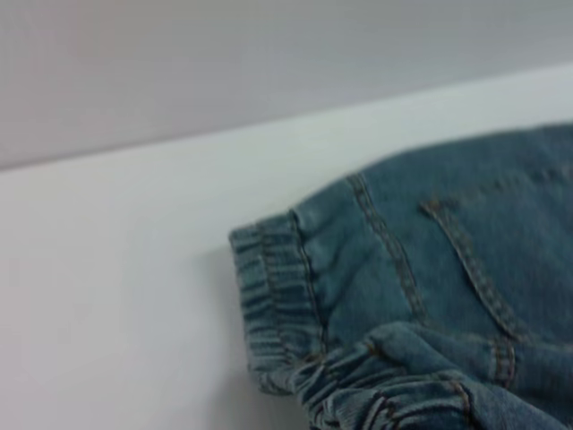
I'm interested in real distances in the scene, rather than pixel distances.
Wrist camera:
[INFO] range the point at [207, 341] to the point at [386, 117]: 224 mm.
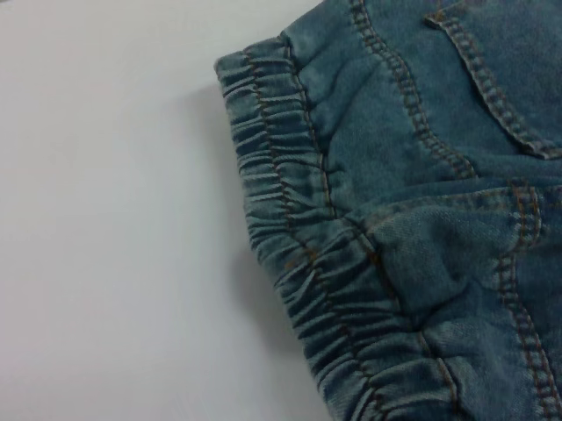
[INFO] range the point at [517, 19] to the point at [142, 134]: 223 mm.
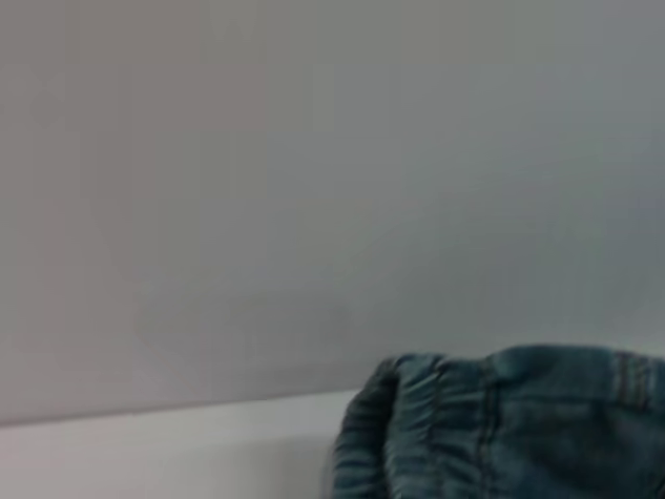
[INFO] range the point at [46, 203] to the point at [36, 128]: 32 mm.
